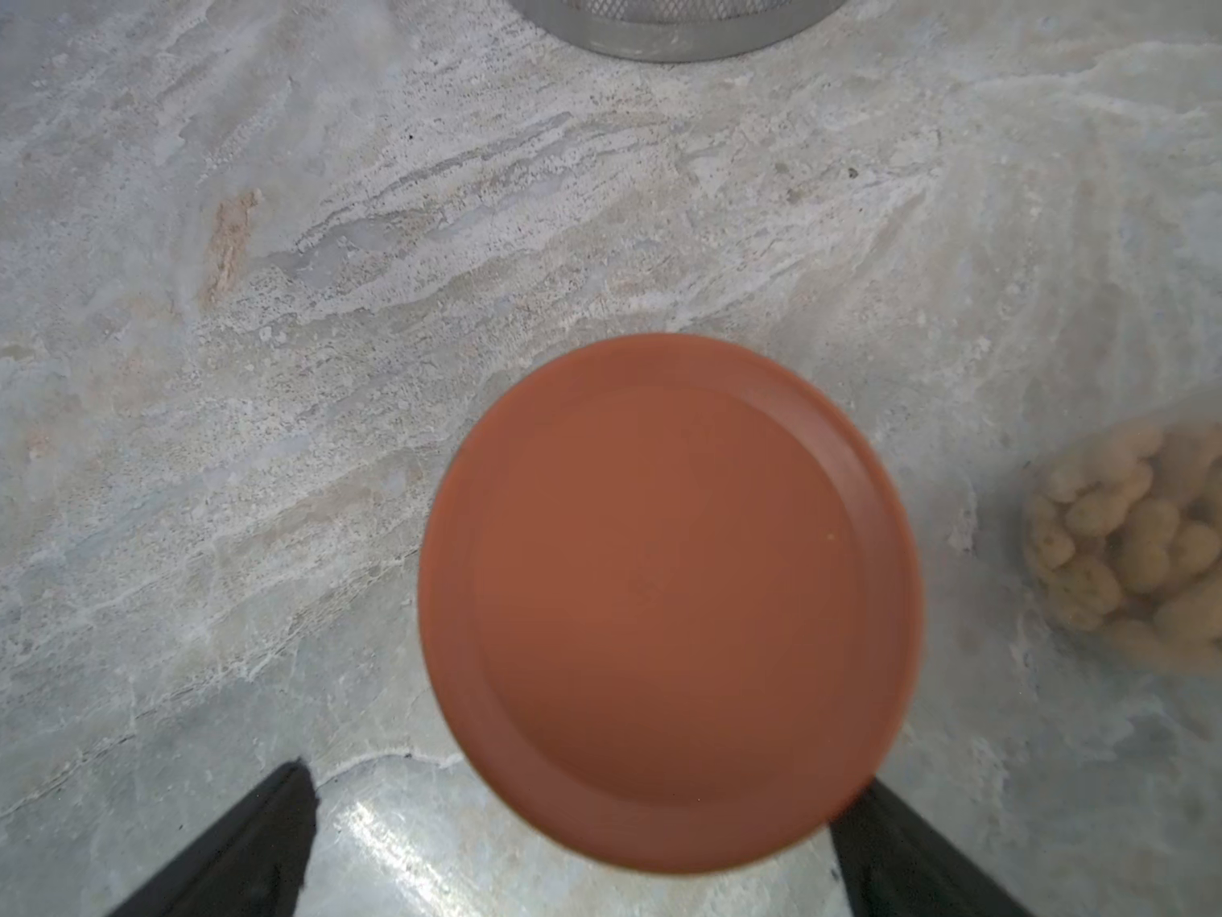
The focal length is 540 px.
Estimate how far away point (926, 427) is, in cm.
20.2
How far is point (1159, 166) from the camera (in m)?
0.219
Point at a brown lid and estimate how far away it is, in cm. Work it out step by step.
Pixel: (673, 592)
Endpoints: (419, 603), (921, 603)
Apparent size = 921 - 419 = 502 px
True size ≈ 8.3 cm
Distance = focal length * true size / apparent size = 540 * 8.3 / 502 = 8.9 cm
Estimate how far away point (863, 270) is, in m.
0.219
